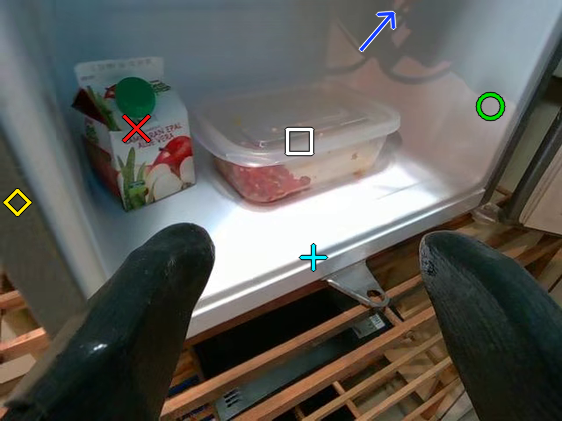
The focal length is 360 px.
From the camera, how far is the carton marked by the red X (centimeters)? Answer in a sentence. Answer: From the lens, the carton marked by the red X is about 25.8 centimetres away.
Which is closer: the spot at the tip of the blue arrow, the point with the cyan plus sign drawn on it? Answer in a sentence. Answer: Of the spot at the tip of the blue arrow and the point with the cyan plus sign drawn on it, the camera is closer to the point with the cyan plus sign drawn on it.
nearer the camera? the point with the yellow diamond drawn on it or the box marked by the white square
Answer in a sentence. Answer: Depth-wise, of the point with the yellow diamond drawn on it and the box marked by the white square, the nearer is the point with the yellow diamond drawn on it.
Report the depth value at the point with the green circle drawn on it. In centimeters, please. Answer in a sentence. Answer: Along the camera's viewing axis, the point with the green circle drawn on it is 33.2 centimetres out.
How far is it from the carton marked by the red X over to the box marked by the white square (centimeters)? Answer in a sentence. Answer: The vector from the carton marked by the red X to the box marked by the white square has a length of 12.1 centimetres.
